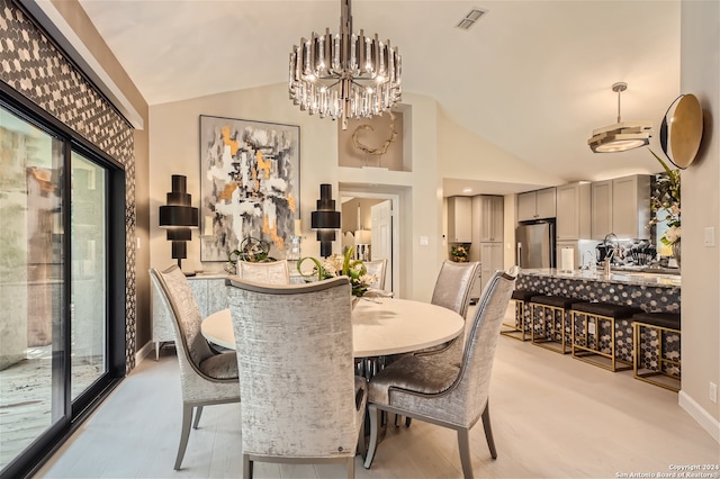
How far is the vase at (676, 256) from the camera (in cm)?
303.6
